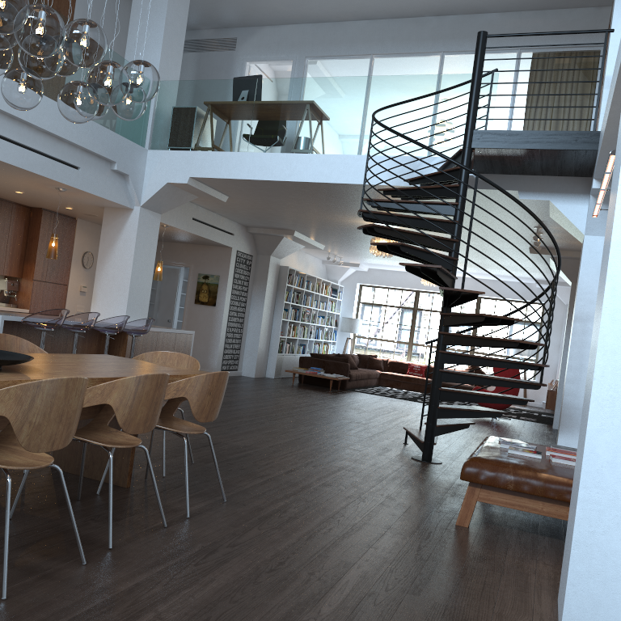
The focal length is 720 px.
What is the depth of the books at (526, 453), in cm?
523.7
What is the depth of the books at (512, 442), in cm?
581.1
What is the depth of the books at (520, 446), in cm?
550.1
